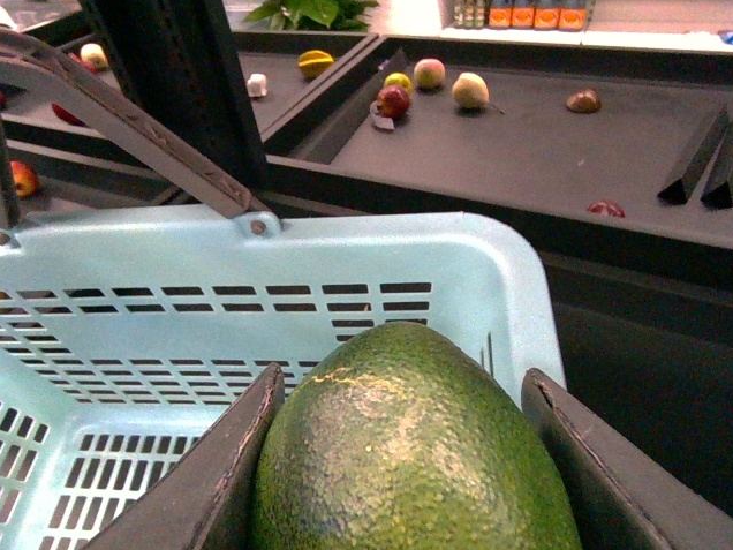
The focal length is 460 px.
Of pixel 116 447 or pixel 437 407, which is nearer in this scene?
pixel 437 407

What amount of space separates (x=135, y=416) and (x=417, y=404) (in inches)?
14.89

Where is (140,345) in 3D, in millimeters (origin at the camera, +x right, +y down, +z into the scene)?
(-147, 46, 296)

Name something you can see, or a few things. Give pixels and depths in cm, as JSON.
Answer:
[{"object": "light teal slotted plastic basket", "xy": [288, 245], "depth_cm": 21.7}]

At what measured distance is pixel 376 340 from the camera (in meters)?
0.088

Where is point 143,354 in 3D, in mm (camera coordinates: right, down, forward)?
(-149, 53, 305)

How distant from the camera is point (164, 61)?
0.725 m

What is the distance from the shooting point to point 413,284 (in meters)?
0.237

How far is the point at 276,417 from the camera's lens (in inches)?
3.12

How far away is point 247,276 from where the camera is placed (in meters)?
0.234

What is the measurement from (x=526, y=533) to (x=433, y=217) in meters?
0.167

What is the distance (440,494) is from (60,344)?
1.047 feet

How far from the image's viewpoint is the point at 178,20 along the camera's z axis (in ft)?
2.193

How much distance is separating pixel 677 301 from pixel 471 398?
0.625 m

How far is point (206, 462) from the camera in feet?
0.221

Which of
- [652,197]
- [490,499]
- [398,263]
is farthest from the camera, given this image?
[652,197]

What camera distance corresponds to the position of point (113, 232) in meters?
0.221

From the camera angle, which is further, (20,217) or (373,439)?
(20,217)
